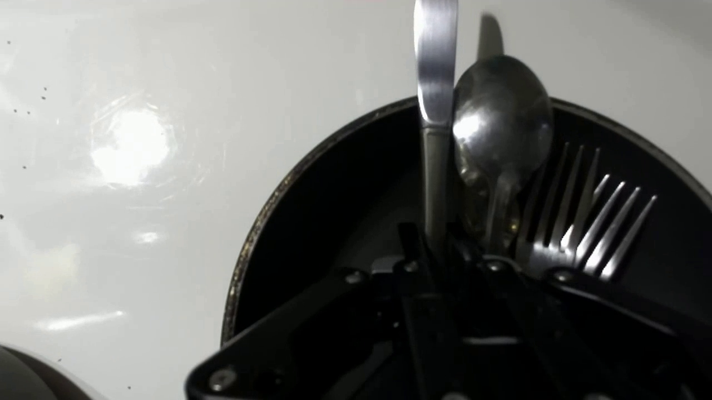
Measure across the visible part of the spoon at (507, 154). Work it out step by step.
Actual size ≈ 3.8 cm
Opposite edges: (455, 152), (545, 157)
Size in pixels = √((545 − 455)² + (157 − 152)²) = 90 px
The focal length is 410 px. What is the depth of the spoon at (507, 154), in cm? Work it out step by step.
Depth = focal length × actual size ÷ size in pixels = 410 × 3.8 ÷ 90 = 17.3 cm
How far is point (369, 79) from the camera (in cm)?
21.2
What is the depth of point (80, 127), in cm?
20.5
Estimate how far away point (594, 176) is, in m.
0.177
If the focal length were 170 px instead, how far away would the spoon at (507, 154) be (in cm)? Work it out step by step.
Depth = focal length × actual size ÷ size in pixels = 170 × 3.8 ÷ 90 = 7.2 cm
